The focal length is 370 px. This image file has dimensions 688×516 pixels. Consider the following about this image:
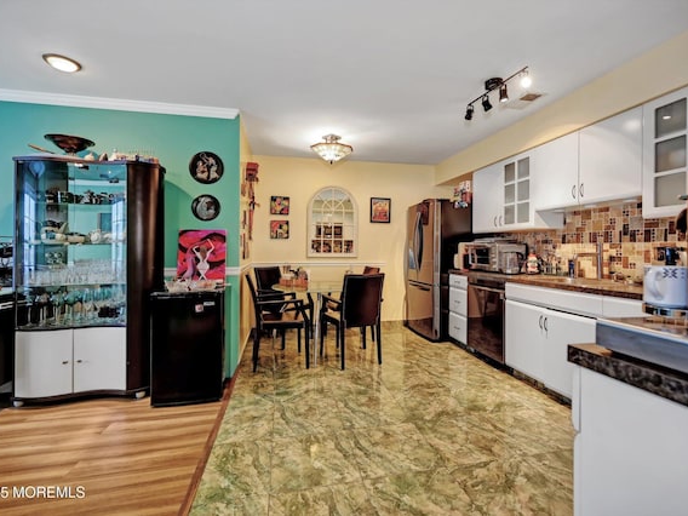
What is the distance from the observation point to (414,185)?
18.9ft

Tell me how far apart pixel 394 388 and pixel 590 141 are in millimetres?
2586

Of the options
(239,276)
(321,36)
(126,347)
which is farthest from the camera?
(239,276)

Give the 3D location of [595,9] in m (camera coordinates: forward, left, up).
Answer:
(1.98, -1.39, 1.37)

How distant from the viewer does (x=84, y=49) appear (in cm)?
245

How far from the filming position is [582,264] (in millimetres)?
3375

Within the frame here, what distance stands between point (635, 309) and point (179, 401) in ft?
10.7

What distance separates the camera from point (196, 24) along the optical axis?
219 cm

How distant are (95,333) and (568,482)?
334cm

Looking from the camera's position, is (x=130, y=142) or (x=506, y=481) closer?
(x=506, y=481)

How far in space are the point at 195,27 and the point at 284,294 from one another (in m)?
2.37

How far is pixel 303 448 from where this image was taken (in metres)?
2.21

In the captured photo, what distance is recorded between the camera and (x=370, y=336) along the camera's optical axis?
16.2 ft

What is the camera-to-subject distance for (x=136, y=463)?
6.92 feet

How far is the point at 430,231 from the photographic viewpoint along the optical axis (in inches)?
187

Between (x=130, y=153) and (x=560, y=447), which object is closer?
(x=560, y=447)

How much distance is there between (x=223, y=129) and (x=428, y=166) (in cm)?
341

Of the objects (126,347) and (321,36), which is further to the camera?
(126,347)

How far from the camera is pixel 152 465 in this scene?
82.2 inches

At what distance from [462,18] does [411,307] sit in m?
3.89

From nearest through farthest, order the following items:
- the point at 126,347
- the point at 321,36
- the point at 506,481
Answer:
the point at 506,481 < the point at 321,36 < the point at 126,347

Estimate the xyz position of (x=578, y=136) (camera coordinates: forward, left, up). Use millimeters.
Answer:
(3008, -1957, 1016)

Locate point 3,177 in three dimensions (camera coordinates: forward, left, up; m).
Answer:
(3.11, 2.85, 0.67)
